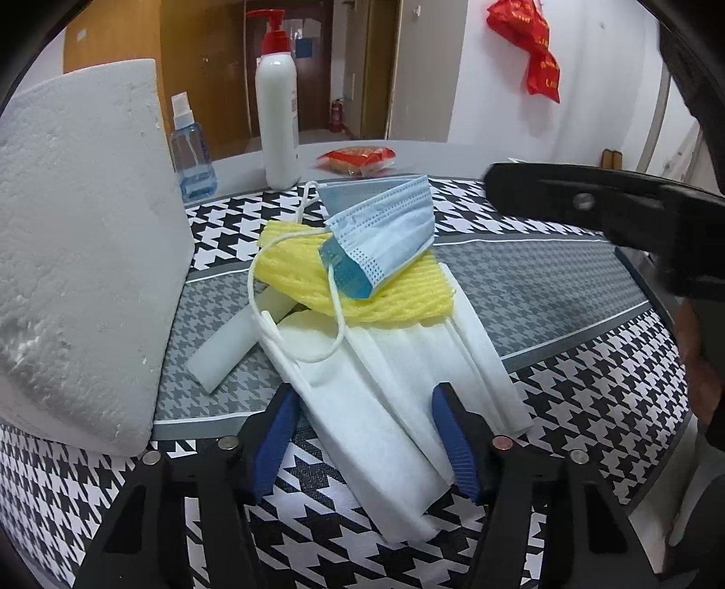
The camera sees the white foam sheets @ (399, 390) at a depth of 124mm.
The camera sees the spot at pixel (341, 271) at a depth of 132mm.
The camera sees the spot at pixel (420, 394) at a depth of 124mm.
The camera sees the spot at pixel (311, 412) at a depth of 112mm.
The camera sees the spot at pixel (429, 270) at a depth of 167mm.
